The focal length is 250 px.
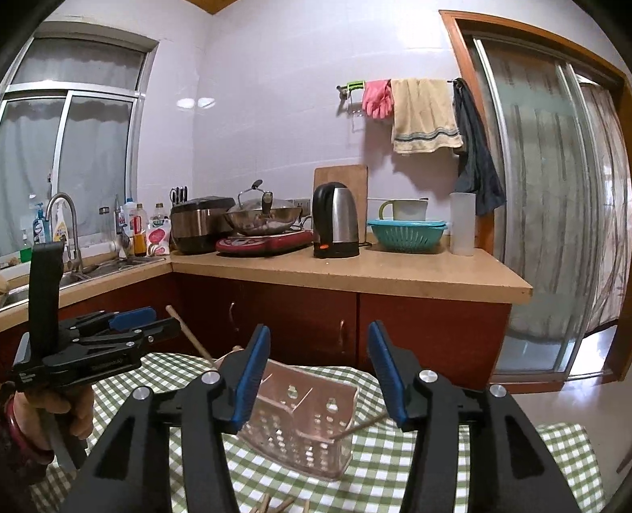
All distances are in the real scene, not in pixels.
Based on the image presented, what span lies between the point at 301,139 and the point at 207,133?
74.9 cm

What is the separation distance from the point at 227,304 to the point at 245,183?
2.672 ft

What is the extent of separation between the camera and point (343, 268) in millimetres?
617

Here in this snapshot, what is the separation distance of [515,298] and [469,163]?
615mm

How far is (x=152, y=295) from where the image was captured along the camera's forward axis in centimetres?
76.9

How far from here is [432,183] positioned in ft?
3.073

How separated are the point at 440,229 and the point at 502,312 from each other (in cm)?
37.1

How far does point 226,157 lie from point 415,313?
4.468 ft

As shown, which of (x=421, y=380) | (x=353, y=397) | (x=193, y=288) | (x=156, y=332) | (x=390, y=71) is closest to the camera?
(x=421, y=380)

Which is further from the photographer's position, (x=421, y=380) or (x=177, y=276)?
(x=177, y=276)

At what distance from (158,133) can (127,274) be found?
107.9 centimetres

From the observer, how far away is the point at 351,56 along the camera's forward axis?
94.8 centimetres

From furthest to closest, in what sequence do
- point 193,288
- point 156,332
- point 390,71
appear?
point 390,71, point 193,288, point 156,332

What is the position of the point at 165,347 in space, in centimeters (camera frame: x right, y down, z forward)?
(-60.2, 35.3, 80.5)

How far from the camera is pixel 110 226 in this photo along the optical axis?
3.415 feet

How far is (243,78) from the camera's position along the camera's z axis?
1222 millimetres

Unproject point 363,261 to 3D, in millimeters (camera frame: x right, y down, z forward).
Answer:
(135, 14, 692)

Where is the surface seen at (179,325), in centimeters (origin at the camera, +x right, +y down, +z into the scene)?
(-13.0, 6.4, 20.3)

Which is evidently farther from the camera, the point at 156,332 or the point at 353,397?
the point at 353,397

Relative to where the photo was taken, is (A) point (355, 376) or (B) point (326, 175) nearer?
(A) point (355, 376)

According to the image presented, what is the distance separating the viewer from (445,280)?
0.468m

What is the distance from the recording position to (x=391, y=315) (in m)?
0.535

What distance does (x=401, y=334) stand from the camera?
20.97 inches
